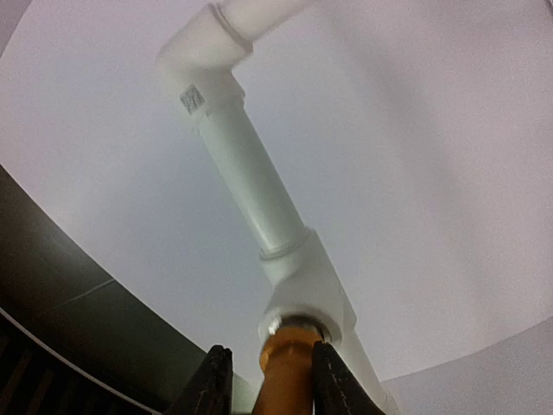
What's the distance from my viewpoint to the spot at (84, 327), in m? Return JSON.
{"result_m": 0.895}

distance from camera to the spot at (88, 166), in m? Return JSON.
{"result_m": 0.421}

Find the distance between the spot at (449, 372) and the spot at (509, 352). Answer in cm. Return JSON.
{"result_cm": 18.6}

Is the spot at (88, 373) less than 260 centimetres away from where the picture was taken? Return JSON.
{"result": true}

